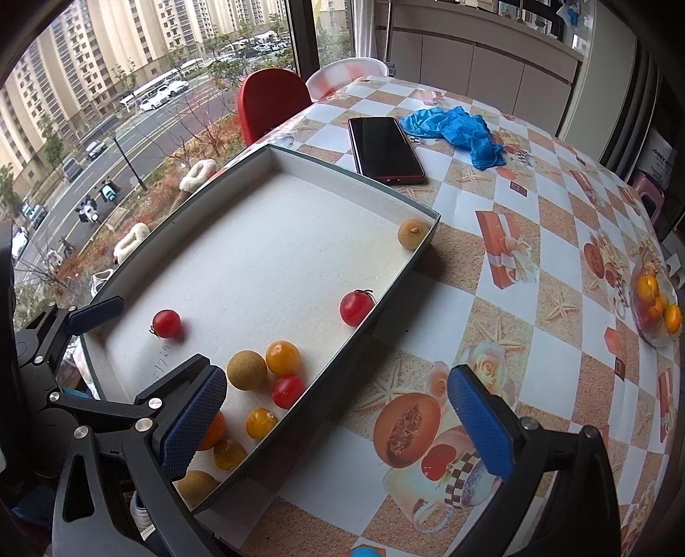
(1) Does the brown fruit located at (412, 231) span more than 50mm in width? (Y/N)
Solution: N
(2) Moving the shallow white-lined tray located at (257, 260) toward the brown fruit located at (412, 231): is that a move to the left or to the right in this view?
Solution: right
(3) The red tomato located at (289, 387) is the target. Which way does the brown fruit located at (412, 231) have to move in the image to reach it, right or left?
Solution: left
(4) In the image, to move the brown fruit located at (412, 231) to the red tomato located at (289, 387), is the direction down or up?
Solution: down
